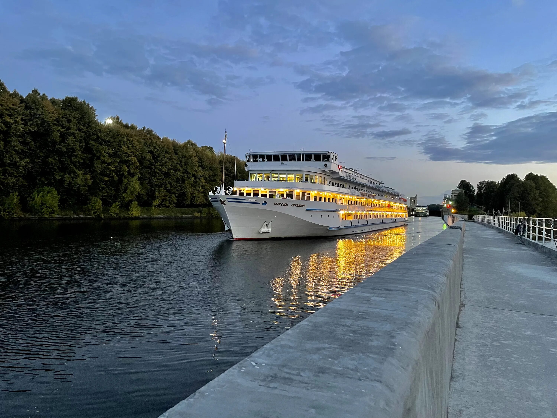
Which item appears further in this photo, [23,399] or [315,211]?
[315,211]

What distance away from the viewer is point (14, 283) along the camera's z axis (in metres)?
14.9

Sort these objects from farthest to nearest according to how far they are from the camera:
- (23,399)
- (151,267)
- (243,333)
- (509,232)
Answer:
(509,232) → (151,267) → (243,333) → (23,399)

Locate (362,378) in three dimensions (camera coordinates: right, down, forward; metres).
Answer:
(0.41, 0.83, 1.92)

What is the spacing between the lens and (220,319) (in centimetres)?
1094

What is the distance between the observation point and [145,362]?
7984 mm

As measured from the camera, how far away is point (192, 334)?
9672mm

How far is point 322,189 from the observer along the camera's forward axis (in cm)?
3869

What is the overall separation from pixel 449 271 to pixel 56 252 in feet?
79.3

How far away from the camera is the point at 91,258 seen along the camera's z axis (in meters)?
21.8

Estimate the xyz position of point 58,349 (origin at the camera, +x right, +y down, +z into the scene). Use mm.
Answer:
(-4874, 3114, 8648)

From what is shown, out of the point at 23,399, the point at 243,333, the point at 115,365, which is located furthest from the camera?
the point at 243,333

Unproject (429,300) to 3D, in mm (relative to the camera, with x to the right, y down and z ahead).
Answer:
(1372, 825, 3529)

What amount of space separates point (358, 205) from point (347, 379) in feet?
167

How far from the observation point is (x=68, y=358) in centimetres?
817

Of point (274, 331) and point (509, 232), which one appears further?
point (509, 232)

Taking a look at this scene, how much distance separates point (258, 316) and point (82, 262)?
13269 millimetres

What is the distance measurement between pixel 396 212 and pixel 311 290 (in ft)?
224

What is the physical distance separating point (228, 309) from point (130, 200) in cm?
6652

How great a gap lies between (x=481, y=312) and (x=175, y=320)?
7.66m

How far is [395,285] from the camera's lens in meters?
4.13

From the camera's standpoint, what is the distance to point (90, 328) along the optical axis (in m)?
10.0

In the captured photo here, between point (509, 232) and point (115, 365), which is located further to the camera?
point (509, 232)
